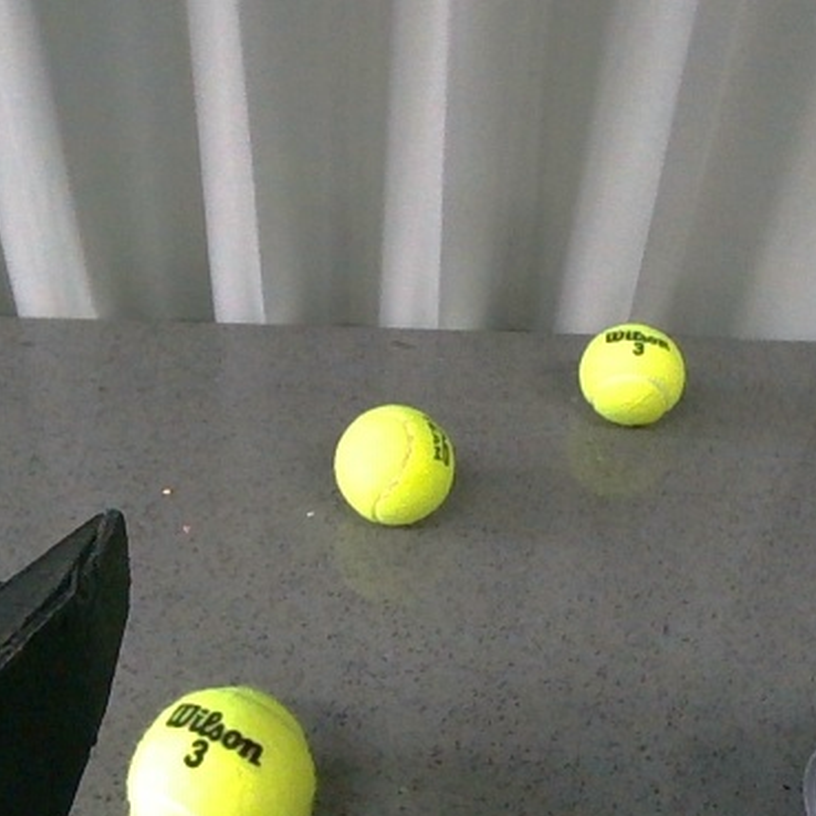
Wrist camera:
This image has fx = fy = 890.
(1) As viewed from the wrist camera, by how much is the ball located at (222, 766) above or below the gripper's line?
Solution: down: 20.9 centimeters
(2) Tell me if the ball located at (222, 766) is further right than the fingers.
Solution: no
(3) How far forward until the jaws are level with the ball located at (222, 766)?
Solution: 12.1 centimeters
